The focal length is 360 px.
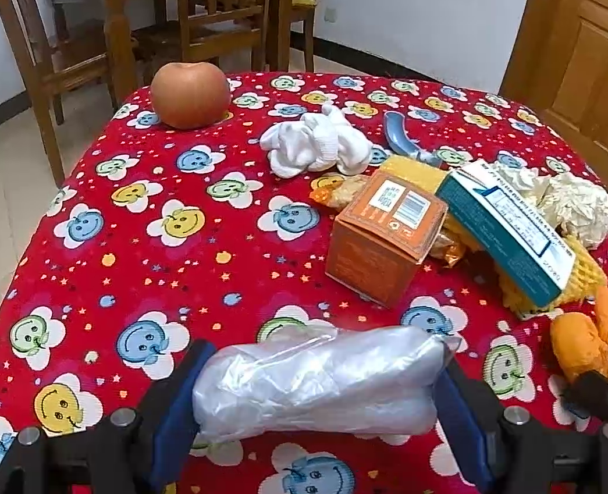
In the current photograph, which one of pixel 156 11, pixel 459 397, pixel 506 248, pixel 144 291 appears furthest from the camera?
pixel 156 11

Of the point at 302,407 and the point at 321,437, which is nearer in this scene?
the point at 302,407

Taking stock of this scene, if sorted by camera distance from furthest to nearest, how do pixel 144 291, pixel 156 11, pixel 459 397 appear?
1. pixel 156 11
2. pixel 144 291
3. pixel 459 397

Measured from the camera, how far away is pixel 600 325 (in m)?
0.145

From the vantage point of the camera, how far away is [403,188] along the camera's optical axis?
0.175 m

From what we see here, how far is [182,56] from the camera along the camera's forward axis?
0.996m

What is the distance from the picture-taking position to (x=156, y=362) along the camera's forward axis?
0.513ft

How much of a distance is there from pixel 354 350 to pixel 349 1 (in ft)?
7.211

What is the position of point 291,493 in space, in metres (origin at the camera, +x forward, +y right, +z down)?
(0.120, -0.006, 0.099)

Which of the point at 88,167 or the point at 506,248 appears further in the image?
the point at 88,167

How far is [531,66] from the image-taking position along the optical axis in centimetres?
131.5

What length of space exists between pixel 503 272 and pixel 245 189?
7.00 inches

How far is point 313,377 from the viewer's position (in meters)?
0.086

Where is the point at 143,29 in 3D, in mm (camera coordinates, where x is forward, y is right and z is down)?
(1124, -647, -855)

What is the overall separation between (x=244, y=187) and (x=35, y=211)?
1.243 metres

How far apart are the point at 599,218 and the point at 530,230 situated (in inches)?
3.87

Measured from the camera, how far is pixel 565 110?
136.8cm

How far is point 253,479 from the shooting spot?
0.123 m

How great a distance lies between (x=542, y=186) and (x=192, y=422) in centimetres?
24.9

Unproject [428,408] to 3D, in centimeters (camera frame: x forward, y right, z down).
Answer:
(9.3, 3.6, 4.8)

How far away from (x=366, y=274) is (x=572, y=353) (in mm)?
118

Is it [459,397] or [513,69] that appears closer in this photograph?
[459,397]

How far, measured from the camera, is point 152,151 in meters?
0.281
